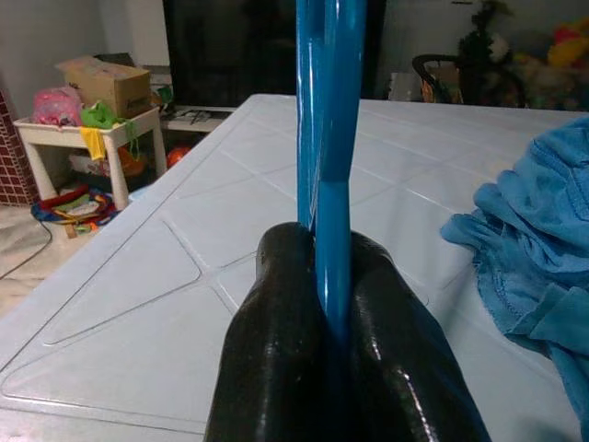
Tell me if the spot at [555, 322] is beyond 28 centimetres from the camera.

No

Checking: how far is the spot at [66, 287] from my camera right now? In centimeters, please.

21.9

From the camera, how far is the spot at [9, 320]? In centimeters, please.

19.2

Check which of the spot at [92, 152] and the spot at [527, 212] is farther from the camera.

spot at [92, 152]

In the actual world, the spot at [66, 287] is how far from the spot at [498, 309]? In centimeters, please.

25.2

